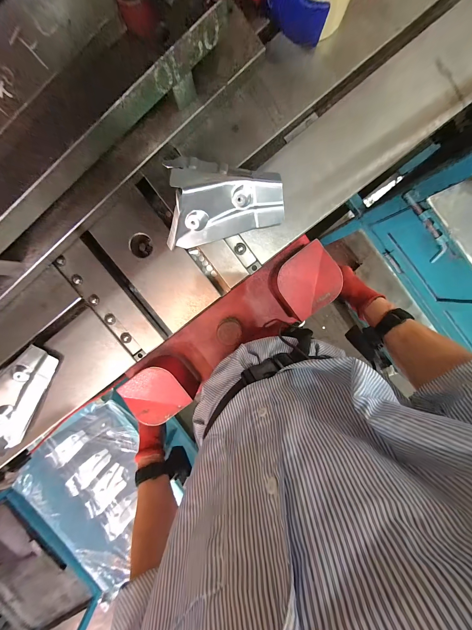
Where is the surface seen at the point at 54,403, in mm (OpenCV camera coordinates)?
(-407, 197, 499)

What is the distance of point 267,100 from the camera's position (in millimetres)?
396

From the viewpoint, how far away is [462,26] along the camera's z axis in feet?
1.20

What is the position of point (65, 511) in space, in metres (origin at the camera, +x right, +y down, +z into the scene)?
(-0.956, 1.101, 1.250)

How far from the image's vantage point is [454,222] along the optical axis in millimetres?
680

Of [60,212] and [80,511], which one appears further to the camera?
[80,511]

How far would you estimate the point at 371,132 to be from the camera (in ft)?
1.29

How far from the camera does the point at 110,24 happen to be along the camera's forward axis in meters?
0.26

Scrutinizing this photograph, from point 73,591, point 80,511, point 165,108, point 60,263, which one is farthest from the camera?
point 73,591

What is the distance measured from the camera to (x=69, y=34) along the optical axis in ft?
0.82

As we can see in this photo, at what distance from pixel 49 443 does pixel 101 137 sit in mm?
1481

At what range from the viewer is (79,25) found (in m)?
0.25

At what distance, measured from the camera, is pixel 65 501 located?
1.25 m

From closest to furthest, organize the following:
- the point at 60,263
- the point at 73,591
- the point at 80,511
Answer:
the point at 60,263 → the point at 80,511 → the point at 73,591

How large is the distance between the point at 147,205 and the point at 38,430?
0.57 m

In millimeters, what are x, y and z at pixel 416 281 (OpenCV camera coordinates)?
(547, -101, 674)

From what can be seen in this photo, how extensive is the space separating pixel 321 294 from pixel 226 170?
0.28 metres

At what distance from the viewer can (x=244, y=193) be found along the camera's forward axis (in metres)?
0.39

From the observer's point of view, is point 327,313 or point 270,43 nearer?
point 270,43

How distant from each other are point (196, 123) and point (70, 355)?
513 millimetres

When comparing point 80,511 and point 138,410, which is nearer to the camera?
point 138,410

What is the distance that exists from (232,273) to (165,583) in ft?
1.34

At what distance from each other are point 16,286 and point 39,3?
0.41 metres
